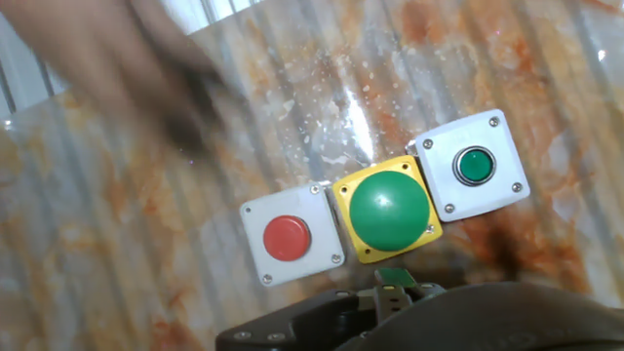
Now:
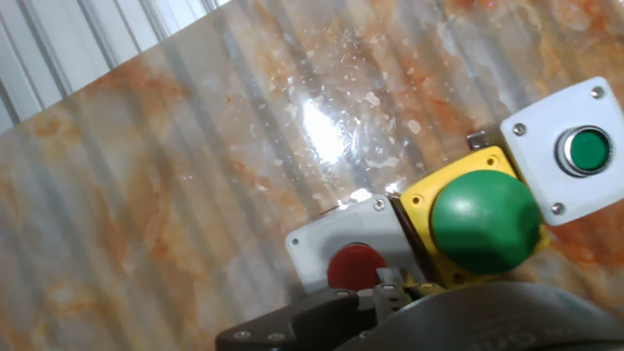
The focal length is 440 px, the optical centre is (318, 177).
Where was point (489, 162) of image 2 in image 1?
[404, 167]
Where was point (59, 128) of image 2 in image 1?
[84, 102]
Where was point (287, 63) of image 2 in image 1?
[268, 71]
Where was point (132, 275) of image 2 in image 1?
[126, 225]
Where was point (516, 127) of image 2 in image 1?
[426, 141]
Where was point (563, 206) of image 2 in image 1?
[453, 206]
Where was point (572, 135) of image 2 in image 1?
[464, 152]
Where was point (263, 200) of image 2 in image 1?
[236, 178]
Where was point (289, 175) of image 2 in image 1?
[258, 160]
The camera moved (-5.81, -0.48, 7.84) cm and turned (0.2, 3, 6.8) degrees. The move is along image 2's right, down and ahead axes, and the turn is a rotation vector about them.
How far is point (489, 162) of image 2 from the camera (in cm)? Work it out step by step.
Match in image 1: (404, 167)
Lens distortion: small
Corrected for the turn = (404, 167) rotated by (-0.2, -3, -6.8) degrees = (379, 160)
Disparity in x = 379 - 489 = -110 px
Pixels from centre = 379 - 318 = 61 px
Depth = (focal length × move right - pixels from centre × move ahead) / disparity = (440 × (-5.81) - 61 × 7.84) / (-110) = (-2556.4 - 478.24) / (-110) = -3034.64 / (-110) = 27.6 cm
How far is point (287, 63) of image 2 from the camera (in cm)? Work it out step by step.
Match in image 1: (268, 71)
Lens distortion: small
Corrected for the turn = (268, 71) rotated by (-0.2, -3, -6.8) degrees = (232, 80)
Disparity in x = 232 - 287 = -55 px
Pixels from centre = 232 - 318 = -86 px
Depth = (focal length × move right - pixels from centre × move ahead) / disparity = (440 × (-5.81) - (-86) × 7.84) / (-55) = (-2556.4 - (-674.24)) / (-55) = -1882.16 / (-55) = 34.2 cm
